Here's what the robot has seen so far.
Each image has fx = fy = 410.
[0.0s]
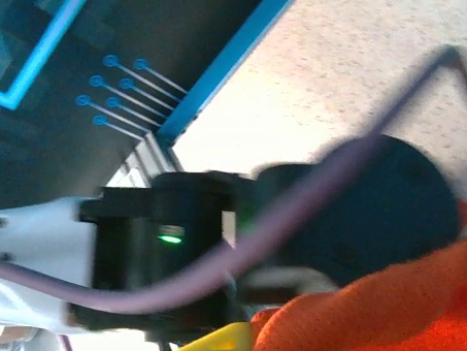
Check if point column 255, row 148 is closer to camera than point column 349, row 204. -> No.
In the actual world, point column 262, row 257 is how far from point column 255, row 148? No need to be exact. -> 41 cm.
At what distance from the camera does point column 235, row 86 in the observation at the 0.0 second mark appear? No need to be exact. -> 59 cm.
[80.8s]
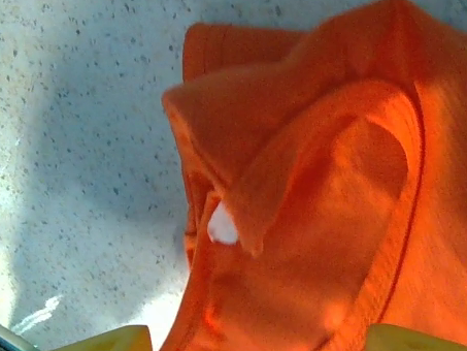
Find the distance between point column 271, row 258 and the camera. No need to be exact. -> 17 cm.
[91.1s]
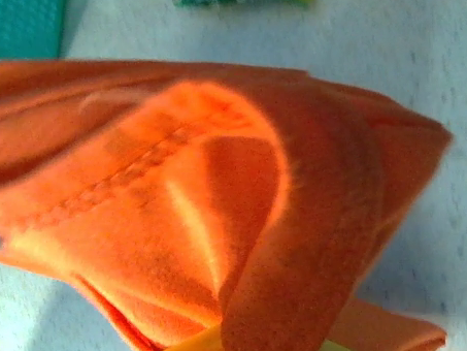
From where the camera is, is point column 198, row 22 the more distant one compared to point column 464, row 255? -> Yes.
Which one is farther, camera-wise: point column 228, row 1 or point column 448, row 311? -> Point column 228, row 1.
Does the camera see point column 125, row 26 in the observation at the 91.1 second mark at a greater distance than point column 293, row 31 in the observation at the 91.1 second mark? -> Yes.
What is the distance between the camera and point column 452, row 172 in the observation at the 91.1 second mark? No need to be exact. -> 25 cm.
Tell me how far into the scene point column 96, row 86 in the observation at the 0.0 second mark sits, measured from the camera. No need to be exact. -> 60 cm.
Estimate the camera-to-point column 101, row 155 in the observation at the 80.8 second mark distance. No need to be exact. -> 23 cm.
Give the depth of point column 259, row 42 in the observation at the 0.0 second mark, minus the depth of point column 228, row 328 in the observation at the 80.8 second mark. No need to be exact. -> 40 cm.
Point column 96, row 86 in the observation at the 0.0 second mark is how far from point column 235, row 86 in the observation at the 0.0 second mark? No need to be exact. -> 20 cm.
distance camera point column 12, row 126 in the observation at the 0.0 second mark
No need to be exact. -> 58 cm.
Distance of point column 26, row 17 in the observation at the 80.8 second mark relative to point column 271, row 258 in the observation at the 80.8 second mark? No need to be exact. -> 18 cm.
